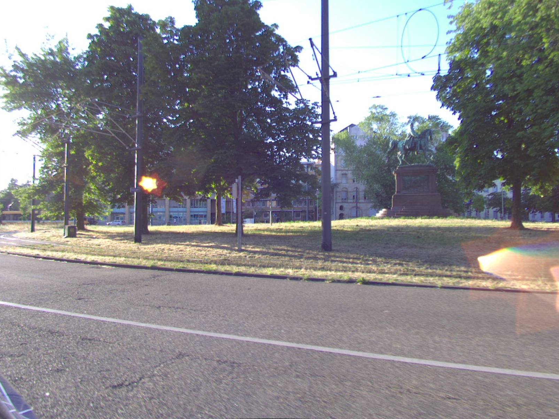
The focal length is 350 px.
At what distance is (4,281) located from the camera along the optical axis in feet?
27.6

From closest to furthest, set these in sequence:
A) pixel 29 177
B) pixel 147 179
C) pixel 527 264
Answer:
1. pixel 527 264
2. pixel 147 179
3. pixel 29 177

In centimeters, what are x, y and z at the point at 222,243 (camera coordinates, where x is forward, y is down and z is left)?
(1682, 162, 277)

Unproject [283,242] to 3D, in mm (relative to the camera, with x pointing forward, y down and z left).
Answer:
(16847, 1570, -198)

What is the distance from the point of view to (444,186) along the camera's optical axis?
59.3 metres

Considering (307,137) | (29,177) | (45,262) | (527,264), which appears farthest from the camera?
(29,177)

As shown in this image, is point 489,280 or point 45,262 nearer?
point 489,280

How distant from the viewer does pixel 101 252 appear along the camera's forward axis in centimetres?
1566

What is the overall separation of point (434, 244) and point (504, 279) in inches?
261

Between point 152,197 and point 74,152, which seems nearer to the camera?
point 152,197

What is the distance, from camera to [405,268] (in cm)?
1068

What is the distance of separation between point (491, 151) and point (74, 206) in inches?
1230

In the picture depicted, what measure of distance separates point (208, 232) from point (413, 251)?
16.3m

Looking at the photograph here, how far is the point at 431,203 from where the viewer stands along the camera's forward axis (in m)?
38.1

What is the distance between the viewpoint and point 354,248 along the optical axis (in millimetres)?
14706

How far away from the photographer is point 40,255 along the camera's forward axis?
14.2 metres

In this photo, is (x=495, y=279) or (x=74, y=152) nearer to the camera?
(x=495, y=279)

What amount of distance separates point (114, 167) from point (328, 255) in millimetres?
15762

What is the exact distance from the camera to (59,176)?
2894cm

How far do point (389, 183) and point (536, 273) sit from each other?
51227 mm

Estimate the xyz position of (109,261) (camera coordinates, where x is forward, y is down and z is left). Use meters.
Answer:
(12.38, 1.80, 6.09)

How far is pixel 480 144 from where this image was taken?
19.6 metres

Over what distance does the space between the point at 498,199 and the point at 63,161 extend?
79.7 meters
